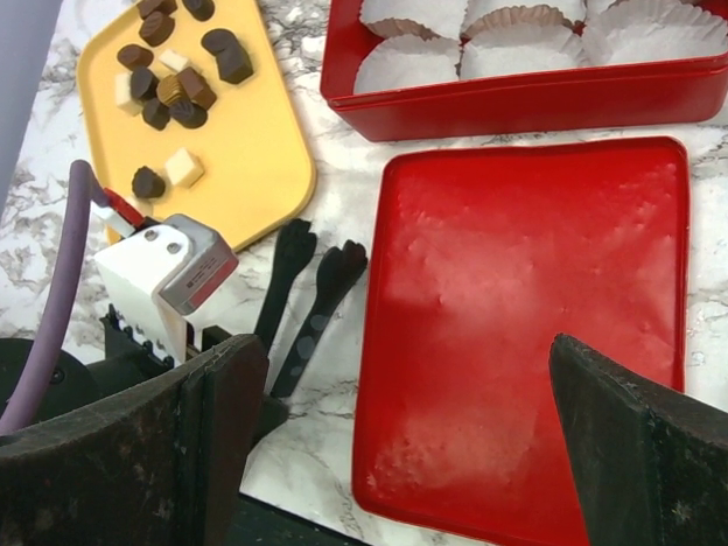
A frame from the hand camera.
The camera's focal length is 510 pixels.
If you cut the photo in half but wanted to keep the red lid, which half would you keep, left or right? right
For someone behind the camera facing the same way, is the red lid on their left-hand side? no
